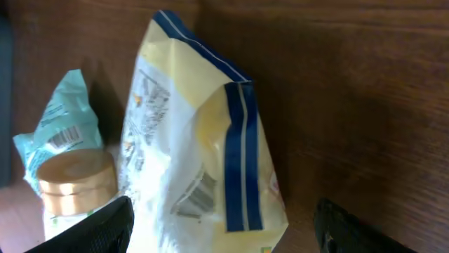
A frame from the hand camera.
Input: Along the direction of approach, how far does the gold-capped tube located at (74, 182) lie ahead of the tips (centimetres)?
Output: 5.5 centimetres.
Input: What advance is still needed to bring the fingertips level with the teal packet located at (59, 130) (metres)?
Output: 0.102 metres.
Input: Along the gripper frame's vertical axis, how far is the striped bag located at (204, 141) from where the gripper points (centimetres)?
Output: 2.7 centimetres up.
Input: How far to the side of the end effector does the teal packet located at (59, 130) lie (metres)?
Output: 0.141 metres to the left.
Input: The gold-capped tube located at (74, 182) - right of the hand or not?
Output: No.
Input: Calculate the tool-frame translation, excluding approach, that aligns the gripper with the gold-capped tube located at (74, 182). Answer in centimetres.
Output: 10.4 centimetres to the left, then 3.0 centimetres down.
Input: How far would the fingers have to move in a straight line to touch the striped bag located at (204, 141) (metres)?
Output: 0.029 metres.
